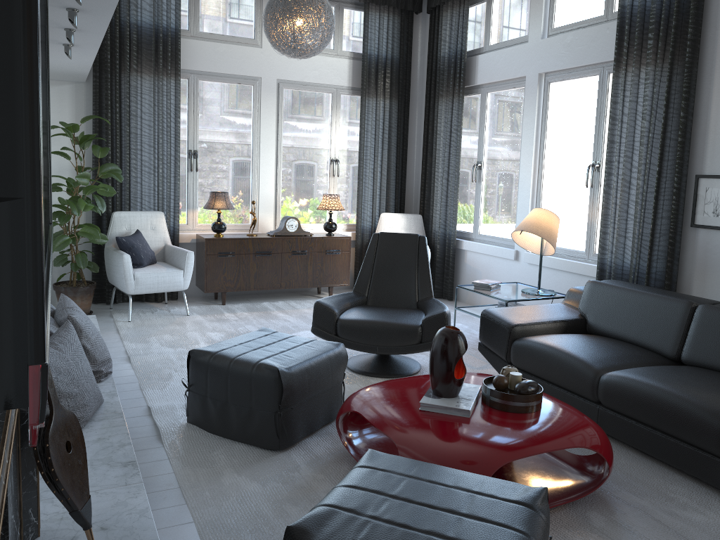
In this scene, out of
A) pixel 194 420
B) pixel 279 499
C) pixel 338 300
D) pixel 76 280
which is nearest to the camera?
pixel 279 499

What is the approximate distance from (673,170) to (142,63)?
13.9 ft

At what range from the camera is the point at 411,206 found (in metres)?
6.82

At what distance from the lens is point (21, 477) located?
1.69m

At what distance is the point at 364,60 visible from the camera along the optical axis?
245 inches

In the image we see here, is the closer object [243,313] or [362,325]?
[362,325]

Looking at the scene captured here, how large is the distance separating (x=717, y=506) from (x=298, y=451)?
1.66 meters

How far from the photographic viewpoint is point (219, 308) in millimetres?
5423

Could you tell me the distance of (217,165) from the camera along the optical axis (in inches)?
231

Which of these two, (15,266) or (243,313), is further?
(243,313)

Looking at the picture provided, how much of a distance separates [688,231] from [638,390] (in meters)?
1.64

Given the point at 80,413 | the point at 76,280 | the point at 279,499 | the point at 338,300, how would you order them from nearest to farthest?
the point at 279,499
the point at 80,413
the point at 338,300
the point at 76,280

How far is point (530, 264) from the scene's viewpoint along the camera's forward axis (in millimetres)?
5239

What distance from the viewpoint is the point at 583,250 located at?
15.7 ft

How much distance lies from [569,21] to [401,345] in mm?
3000

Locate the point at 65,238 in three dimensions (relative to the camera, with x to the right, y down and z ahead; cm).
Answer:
(-219, -5, 464)

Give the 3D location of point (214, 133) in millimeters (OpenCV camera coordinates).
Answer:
(-1361, -1036, 5812)

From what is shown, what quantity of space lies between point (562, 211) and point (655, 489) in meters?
2.84

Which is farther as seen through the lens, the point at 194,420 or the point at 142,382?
the point at 142,382

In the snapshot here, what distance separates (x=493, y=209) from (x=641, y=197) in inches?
69.0

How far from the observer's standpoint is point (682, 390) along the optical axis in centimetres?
260

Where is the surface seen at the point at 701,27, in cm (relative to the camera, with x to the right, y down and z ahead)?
(207, -132, 378)

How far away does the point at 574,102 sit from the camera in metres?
4.85
